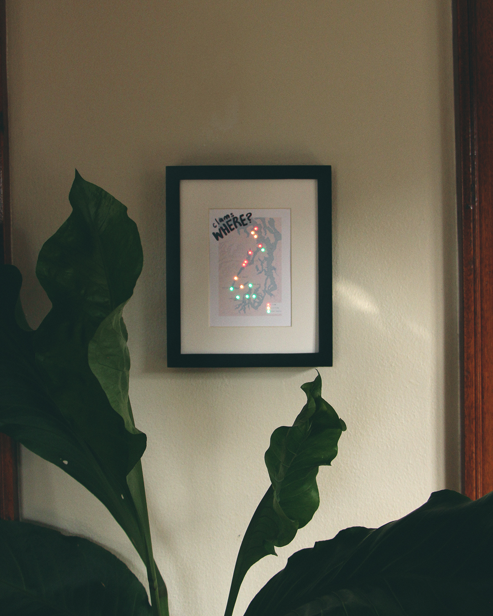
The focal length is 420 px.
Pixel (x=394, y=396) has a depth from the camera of 603 millimeters.
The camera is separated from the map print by 590 millimeters.
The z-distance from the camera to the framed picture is 589 millimeters.
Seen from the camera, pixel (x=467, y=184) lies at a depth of 592 millimeters.
